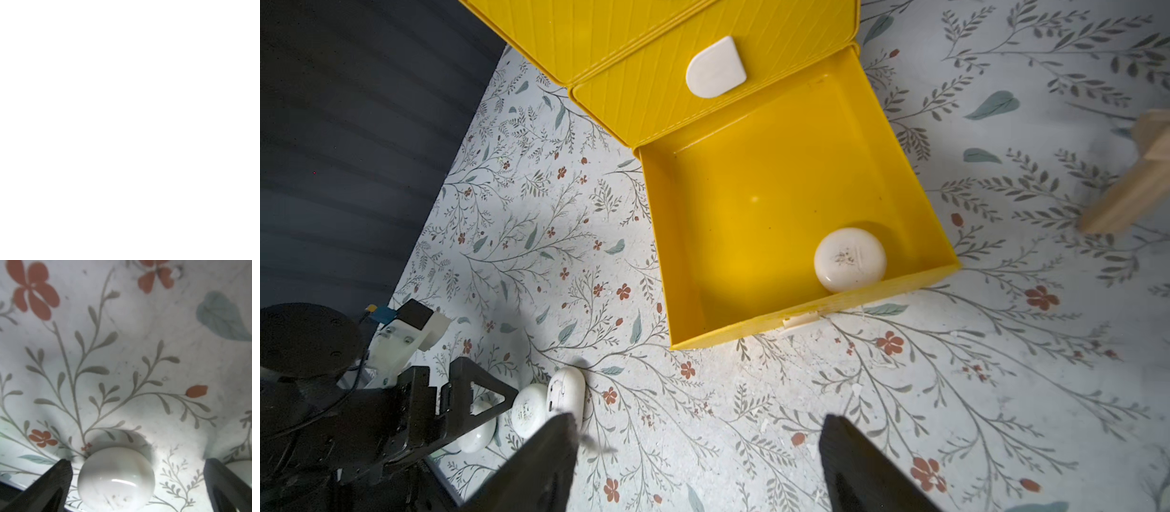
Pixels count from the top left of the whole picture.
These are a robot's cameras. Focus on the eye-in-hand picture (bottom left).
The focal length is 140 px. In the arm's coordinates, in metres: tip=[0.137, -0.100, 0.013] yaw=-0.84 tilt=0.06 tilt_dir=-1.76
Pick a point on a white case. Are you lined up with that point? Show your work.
White case: at (115, 478)
Spot straight below the gripper: (136, 465)
Error right in the image ~ -0.012 m
Error up in the image ~ 0.007 m, ignoring height (the point only appears below the landing spot because of the viewpoint)
Image right, in the arm's axes = (cos(yaw), sin(yaw)) = (cos(-0.84), sin(-0.84)) = (0.667, -0.745)
Image up, in the arm's axes = (-sin(yaw), cos(yaw)) = (0.745, 0.667)
Move = error right * image right + error up * image up = -0.012 * (0.667, -0.745) + 0.007 * (0.745, 0.667) = (-0.003, 0.014) m
Target = tip + move = (0.137, -0.100) + (-0.003, 0.014) = (0.134, -0.086) m
Distance to move = sqrt((-0.003)**2 + 0.014**2) = 0.014 m
Lined up (within 0.02 m)? 0.014 < 0.02, so yes
